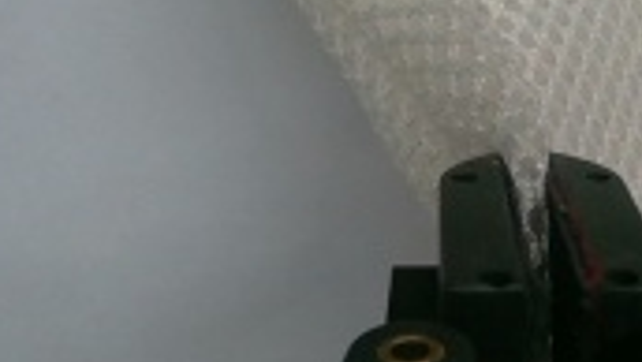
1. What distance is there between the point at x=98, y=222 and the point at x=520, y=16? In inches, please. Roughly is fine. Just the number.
4
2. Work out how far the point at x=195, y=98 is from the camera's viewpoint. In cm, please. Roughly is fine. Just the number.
18
